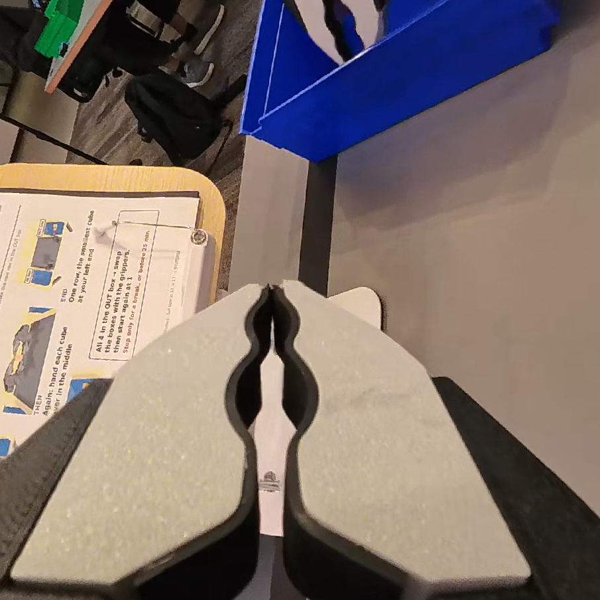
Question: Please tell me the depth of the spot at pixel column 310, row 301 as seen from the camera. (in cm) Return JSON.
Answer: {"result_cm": 11.6}

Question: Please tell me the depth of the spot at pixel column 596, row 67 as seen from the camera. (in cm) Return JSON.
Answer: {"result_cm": 40.6}

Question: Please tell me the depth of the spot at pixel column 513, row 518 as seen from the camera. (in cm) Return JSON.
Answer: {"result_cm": 7.0}

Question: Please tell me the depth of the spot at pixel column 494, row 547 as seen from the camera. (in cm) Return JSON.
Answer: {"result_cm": 6.6}

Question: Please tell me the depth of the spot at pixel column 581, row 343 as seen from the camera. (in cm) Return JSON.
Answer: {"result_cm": 34.9}

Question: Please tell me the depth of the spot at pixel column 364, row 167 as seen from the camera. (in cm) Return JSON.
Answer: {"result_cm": 56.5}

